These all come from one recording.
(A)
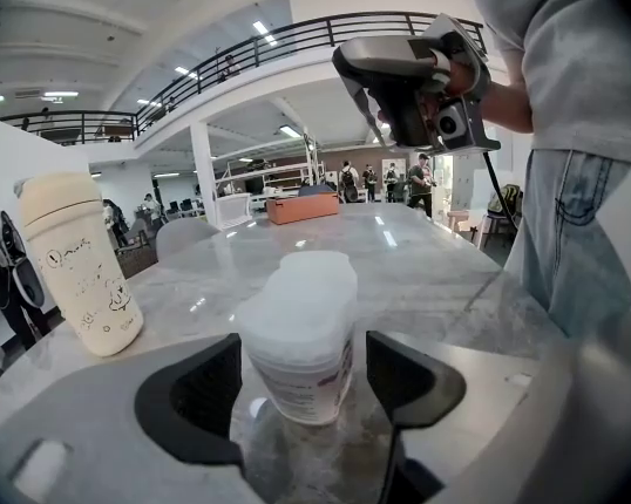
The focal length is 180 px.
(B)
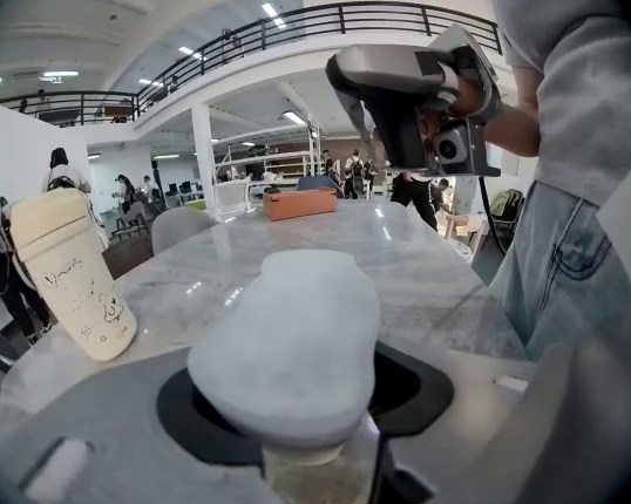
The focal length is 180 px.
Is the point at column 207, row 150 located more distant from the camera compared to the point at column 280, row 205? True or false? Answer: True
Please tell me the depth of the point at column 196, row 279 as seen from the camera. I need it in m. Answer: Estimated at 0.26 meters.
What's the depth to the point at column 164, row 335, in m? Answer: About 0.16 meters from the camera.
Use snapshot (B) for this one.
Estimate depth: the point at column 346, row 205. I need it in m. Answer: That's 0.75 meters.
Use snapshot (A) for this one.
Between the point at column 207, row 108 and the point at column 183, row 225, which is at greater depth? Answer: The point at column 207, row 108, I'd say.
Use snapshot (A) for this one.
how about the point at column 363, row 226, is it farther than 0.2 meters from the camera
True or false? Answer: True
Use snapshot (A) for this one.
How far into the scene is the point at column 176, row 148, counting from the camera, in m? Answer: Its depth is about 3.84 meters.
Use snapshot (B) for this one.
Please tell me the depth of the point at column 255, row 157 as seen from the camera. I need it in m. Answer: 2.62 meters from the camera.
